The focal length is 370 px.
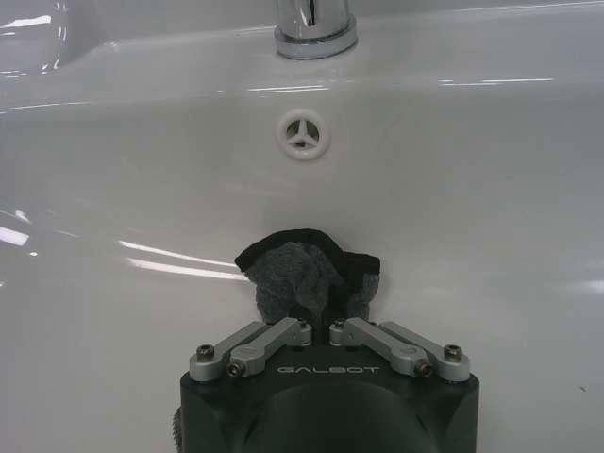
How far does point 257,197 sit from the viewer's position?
0.218 meters

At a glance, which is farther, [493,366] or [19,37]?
[19,37]

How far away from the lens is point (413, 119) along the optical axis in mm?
181

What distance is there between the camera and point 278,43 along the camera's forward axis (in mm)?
207

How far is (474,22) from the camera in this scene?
0.651 feet

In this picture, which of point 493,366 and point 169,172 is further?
point 169,172

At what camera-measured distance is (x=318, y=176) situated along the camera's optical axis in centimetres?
20.1

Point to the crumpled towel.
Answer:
(307, 277)

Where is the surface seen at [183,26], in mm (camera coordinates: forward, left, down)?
(231, 73, -128)

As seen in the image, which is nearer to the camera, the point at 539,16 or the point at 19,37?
the point at 539,16

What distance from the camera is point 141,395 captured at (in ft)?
0.704

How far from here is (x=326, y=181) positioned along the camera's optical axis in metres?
0.201

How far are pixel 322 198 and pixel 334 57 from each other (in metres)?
0.077

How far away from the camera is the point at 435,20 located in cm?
20.4

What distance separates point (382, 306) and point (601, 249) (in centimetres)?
12.0

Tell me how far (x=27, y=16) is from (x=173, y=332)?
0.226 meters

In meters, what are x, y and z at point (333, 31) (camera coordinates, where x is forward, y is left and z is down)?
(0.196, -0.019, -0.105)
